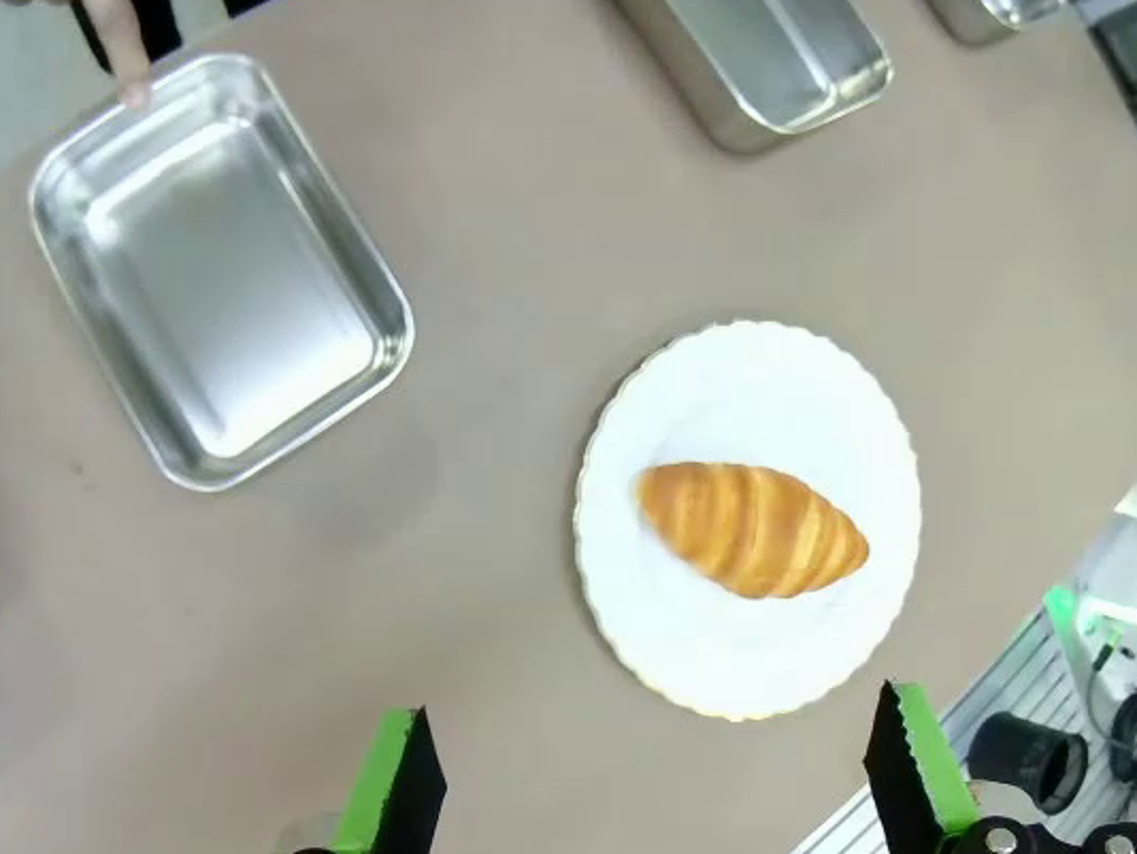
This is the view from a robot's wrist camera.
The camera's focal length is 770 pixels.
depth to the croissant	38.8 cm
depth to the pointed-at tray	33.3 cm
width across the croissant	6.8 cm
